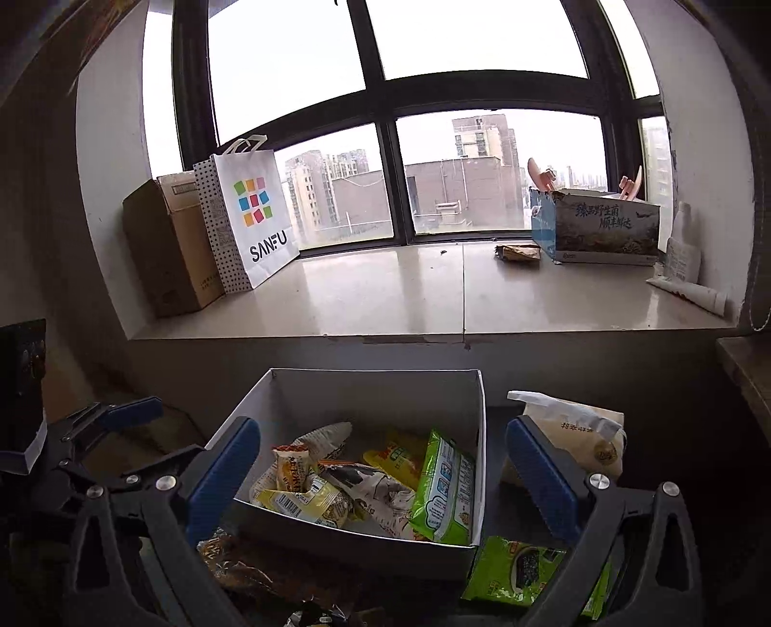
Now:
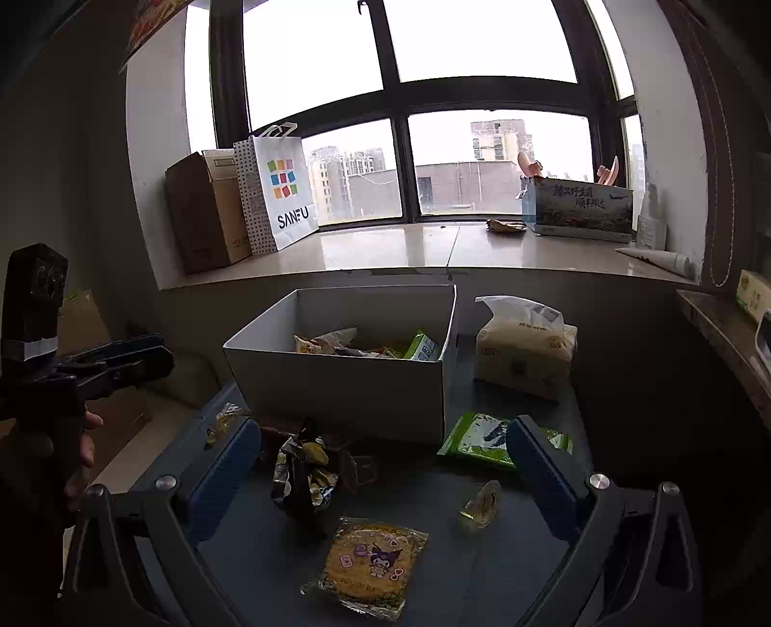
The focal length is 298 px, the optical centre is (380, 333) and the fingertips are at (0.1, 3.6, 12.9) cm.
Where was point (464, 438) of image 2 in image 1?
[492, 575]
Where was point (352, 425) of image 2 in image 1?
[357, 566]
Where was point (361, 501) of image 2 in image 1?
out of view
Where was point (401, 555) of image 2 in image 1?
out of view
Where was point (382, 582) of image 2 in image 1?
out of view
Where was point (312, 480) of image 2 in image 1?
out of view
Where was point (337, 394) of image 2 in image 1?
[339, 551]
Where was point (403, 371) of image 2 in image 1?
[426, 549]
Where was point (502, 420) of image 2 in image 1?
[536, 549]
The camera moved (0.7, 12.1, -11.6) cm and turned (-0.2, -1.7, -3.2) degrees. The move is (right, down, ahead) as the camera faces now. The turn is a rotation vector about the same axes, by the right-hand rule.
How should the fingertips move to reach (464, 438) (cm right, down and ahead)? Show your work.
Same point in image 1: (492, 575)
Lens distortion: too large to triangulate
Depth by eye ~ 30.9 cm
Right of the camera ~ 9.4 cm
Down from the camera ~ 11.7 cm
Offset = (right, down, depth) - fingertips = (9.4, 11.7, 30.9) - (0.1, 3.6, 12.9) = (9.3, 8.1, 18.0) cm
Between the fingers? no
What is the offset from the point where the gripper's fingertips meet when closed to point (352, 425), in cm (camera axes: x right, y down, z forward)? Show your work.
Same point in image 1: (357, 566)
Lens distortion: too large to triangulate
Depth by eye ~ 35.0 cm
Right of the camera ~ -3.4 cm
Down from the camera ~ 11.1 cm
Offset = (right, down, depth) - fingertips = (-3.4, 11.1, 35.0) - (0.1, 3.6, 12.9) = (-3.5, 7.5, 22.1) cm
Between the fingers? no
